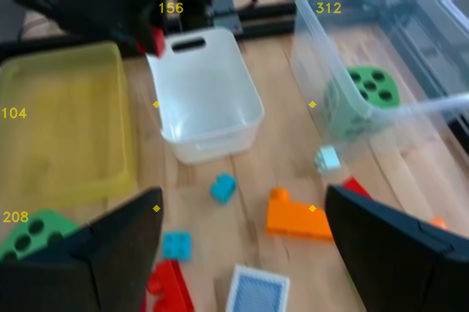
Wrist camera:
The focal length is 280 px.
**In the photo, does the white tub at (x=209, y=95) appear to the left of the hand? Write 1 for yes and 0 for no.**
1

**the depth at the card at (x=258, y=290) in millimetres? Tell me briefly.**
326 millimeters, roughly.

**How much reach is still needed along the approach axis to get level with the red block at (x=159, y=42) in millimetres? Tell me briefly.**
281 millimeters forward.

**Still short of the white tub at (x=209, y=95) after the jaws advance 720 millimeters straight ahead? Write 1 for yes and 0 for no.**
0

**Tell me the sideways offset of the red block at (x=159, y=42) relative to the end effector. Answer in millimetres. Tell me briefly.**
Around 91 millimeters left.

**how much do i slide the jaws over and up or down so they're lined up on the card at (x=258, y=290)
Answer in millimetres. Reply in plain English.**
29 millimeters right and 207 millimeters down in the end effector's frame.

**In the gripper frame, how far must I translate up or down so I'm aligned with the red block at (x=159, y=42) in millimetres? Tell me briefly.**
63 millimeters up in the tool frame.

